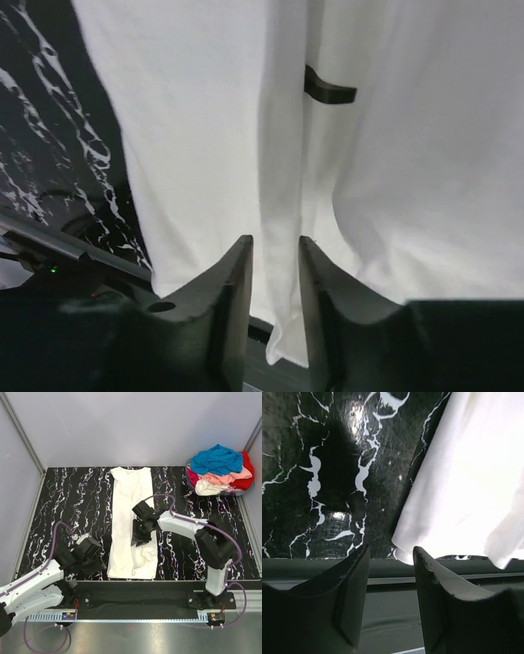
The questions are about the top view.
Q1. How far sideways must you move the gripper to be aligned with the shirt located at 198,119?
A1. Left by 38mm.

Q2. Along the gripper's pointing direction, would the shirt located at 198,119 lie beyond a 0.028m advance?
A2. Yep.

